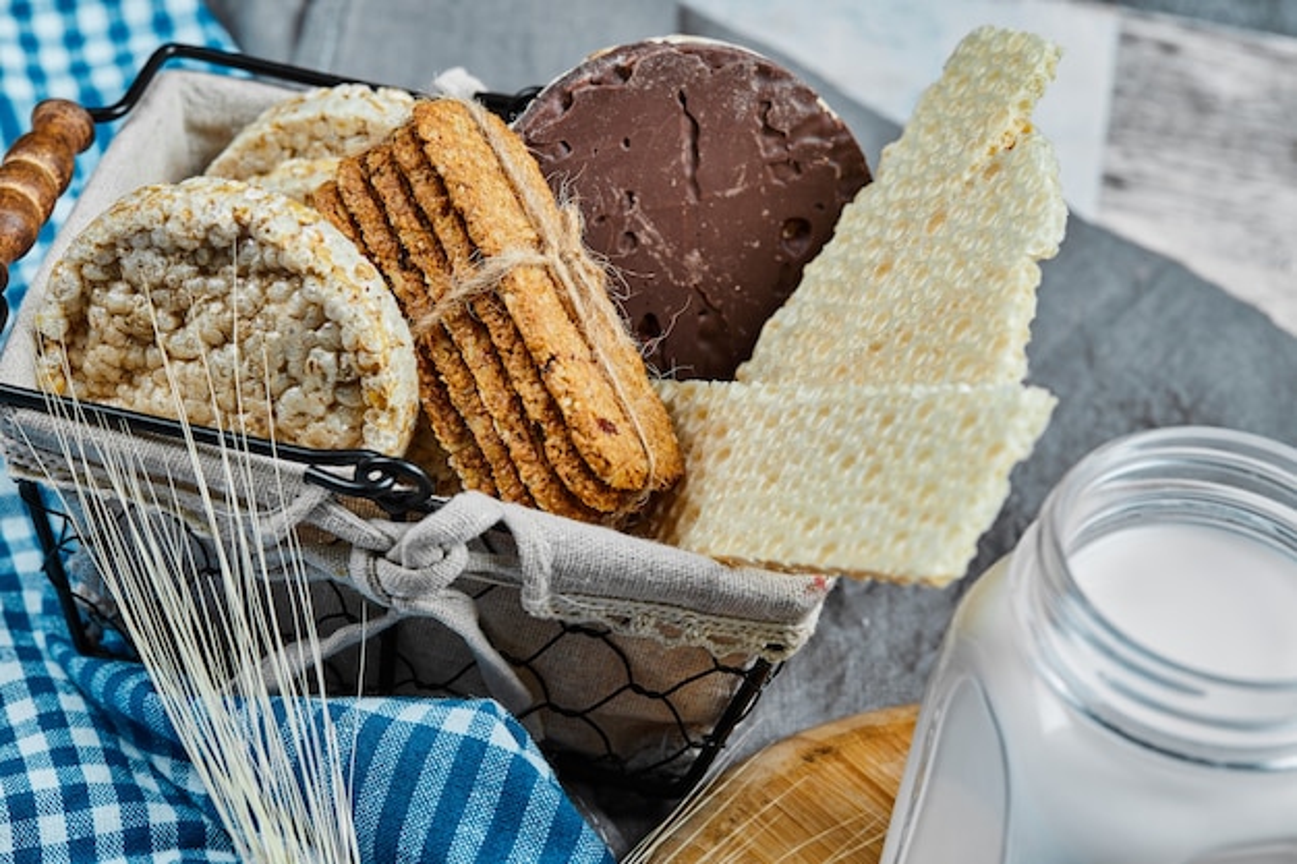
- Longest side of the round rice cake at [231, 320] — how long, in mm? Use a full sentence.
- End to end, the round rice cake at [231, 320] spans about 89 mm.
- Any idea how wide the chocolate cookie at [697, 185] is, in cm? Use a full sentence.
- The estimated width of the chocolate cookie at [697, 185] is 7.9 cm.
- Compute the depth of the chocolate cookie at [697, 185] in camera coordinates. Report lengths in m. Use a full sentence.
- Relative to the camera, the chocolate cookie at [697, 185] sits at a depth of 0.613 m.
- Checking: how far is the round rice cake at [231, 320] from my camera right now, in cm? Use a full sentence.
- The estimated depth of the round rice cake at [231, 320] from the camera is 55.7 cm.
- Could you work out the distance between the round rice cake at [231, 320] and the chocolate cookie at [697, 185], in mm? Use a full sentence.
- Taking depth into account, the round rice cake at [231, 320] and the chocolate cookie at [697, 185] are 129 mm apart.
